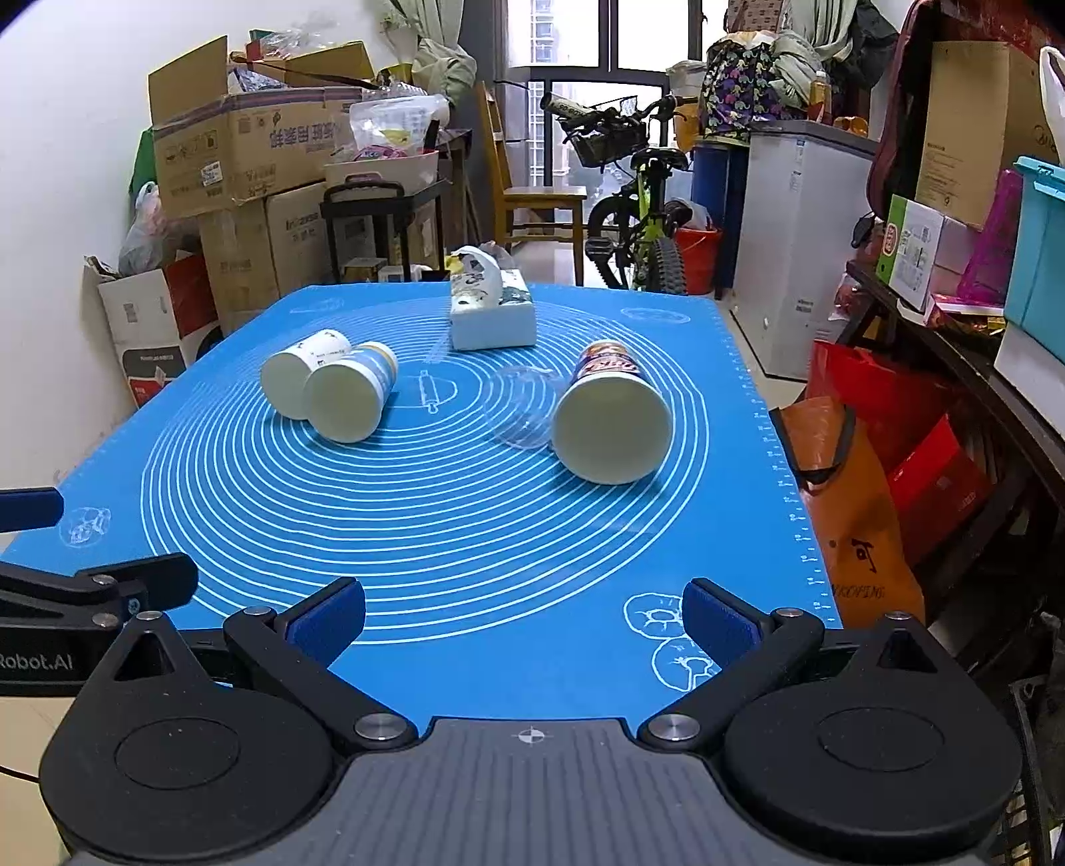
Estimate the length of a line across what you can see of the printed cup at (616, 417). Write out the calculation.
Real size: about 7.8 cm
Endpoints: (564, 393), (671, 444)
Apparent size = sqrt((671 - 564)^2 + (444 - 393)^2) = 119 px
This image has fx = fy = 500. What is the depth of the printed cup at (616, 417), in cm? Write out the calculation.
Depth = focal length * real size / apparent size = 500 * 7.8 / 119 = 32.8 cm
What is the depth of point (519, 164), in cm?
223.7
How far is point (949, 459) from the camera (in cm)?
56.9
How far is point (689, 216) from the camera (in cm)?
183.5
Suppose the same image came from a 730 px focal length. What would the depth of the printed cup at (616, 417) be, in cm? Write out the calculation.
Depth = focal length * real size / apparent size = 730 * 7.8 / 119 = 47.8 cm
